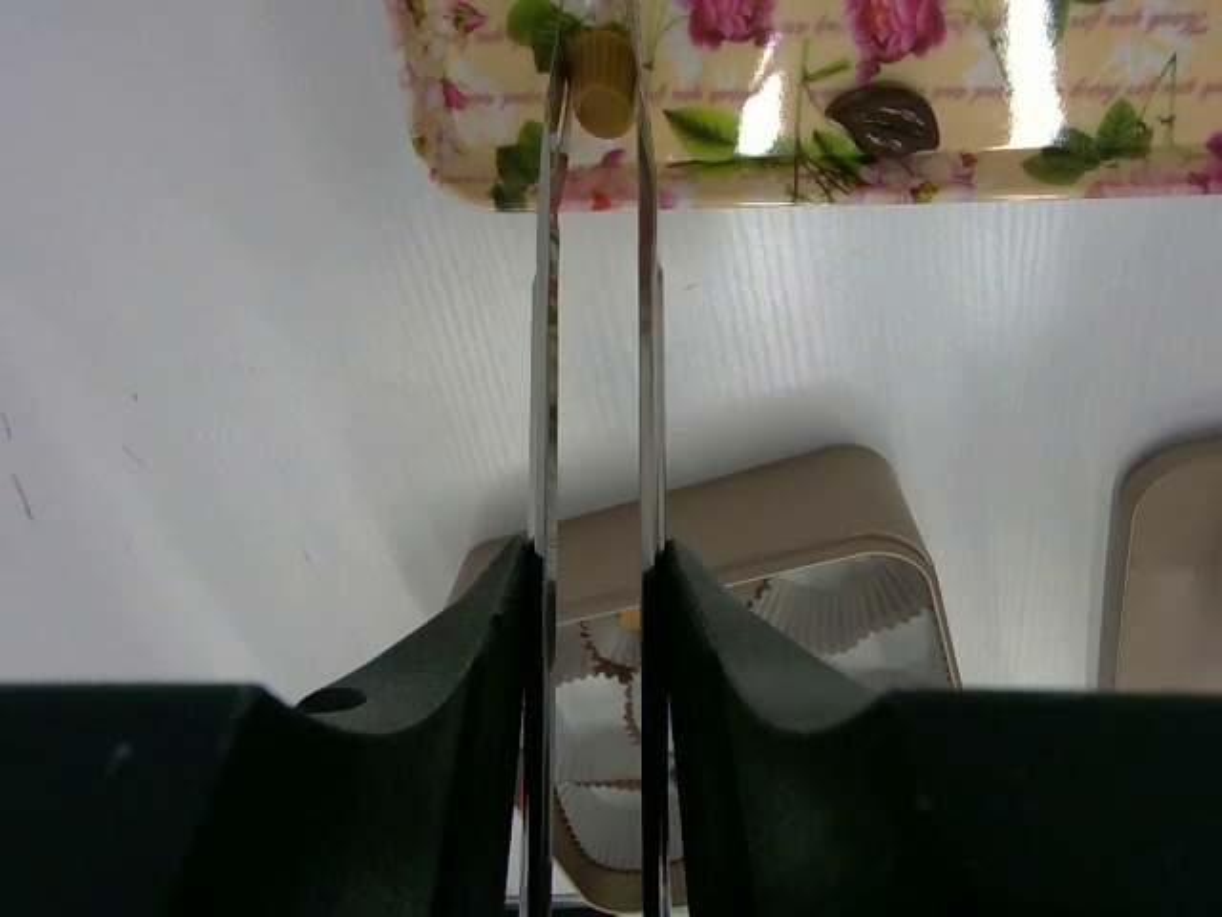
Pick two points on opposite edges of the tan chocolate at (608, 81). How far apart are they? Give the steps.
Physical size ≈ 1.7 cm
Edges: (571, 81), (634, 81)
Size in the image = 634 − 571 = 63 px
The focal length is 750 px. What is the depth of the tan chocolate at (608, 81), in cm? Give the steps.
Distance from the camera = focal length × physical size / size in the image = 750 × 1.7 / 63 = 20.2 cm
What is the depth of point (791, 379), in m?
0.263
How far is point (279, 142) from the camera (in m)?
0.234
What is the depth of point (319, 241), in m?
0.251
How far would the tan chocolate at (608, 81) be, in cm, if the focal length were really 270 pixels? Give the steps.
Distance from the camera = focal length × physical size / size in the image = 270 × 1.7 / 63 = 7.3 cm
